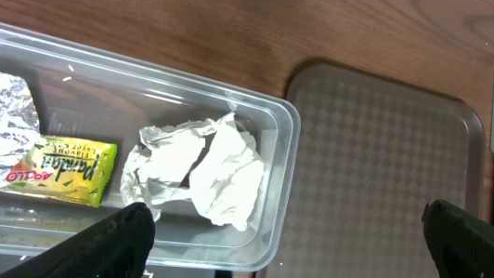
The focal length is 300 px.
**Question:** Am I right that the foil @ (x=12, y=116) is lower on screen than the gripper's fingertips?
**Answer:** No.

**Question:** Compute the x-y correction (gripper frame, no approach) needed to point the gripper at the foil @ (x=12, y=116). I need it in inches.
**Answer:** Left 9.0 inches / down 1.6 inches.

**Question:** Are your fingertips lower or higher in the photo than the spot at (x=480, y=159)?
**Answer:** Lower.

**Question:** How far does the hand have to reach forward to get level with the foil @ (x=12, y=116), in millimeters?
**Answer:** About 150 millimeters.

